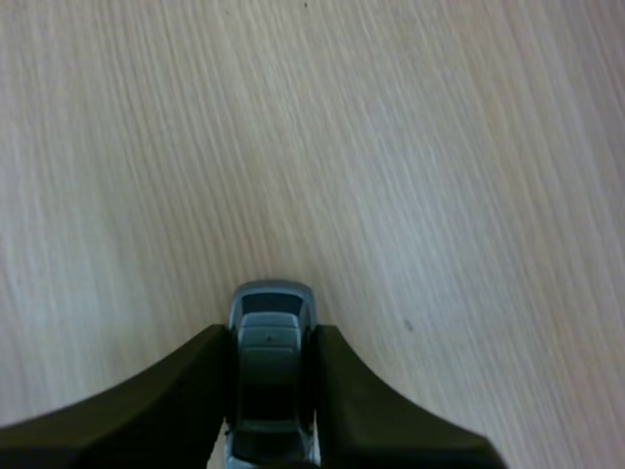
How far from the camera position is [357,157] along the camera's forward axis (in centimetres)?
12.0

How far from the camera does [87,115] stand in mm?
116

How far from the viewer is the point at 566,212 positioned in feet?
0.41

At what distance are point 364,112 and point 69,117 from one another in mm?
92

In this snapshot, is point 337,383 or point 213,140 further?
point 213,140

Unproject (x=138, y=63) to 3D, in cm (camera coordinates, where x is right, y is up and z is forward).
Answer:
(-5.5, 5.5, 11.7)

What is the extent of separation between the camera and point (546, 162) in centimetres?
12.4

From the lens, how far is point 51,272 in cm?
11.7

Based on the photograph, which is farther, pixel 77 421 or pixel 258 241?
pixel 258 241

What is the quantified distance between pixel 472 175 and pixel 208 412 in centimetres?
10.5

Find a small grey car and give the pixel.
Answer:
[269, 313]

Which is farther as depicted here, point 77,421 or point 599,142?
point 599,142

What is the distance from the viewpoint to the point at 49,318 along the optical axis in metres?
0.12

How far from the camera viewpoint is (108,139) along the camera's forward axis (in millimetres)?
117

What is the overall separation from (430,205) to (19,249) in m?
0.13

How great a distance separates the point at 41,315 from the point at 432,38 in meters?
0.15

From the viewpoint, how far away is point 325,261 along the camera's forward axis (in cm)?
12.0

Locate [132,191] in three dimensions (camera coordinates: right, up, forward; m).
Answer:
(-0.057, 0.014, 0.117)
